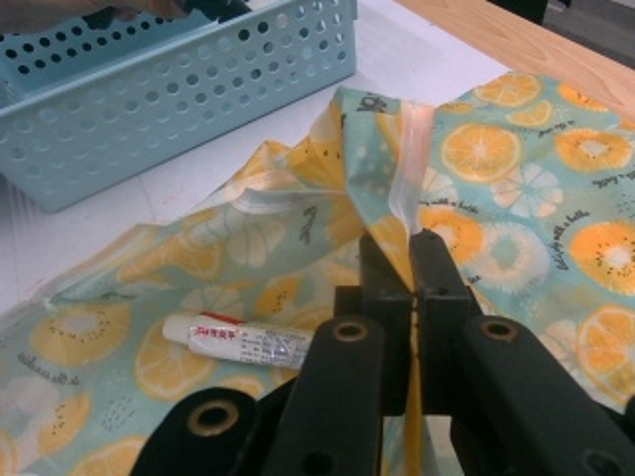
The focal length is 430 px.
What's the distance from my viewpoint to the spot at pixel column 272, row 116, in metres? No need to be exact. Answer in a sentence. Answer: The distance between the lens and the spot at pixel column 272, row 116 is 0.36 m.
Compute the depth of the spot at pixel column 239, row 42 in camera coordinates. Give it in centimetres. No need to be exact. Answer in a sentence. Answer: Looking through the camera, the spot at pixel column 239, row 42 is about 30 cm away.
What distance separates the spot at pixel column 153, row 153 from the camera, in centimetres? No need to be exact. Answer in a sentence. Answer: The estimated depth of the spot at pixel column 153, row 153 from the camera is 33 cm.
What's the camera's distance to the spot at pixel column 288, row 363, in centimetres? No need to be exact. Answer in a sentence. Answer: Along the camera's viewing axis, the spot at pixel column 288, row 363 is 21 cm out.
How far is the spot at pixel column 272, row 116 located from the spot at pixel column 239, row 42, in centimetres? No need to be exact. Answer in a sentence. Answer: The real-world distance between the spot at pixel column 272, row 116 and the spot at pixel column 239, row 42 is approximately 7 cm.
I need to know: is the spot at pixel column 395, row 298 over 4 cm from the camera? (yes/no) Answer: Yes
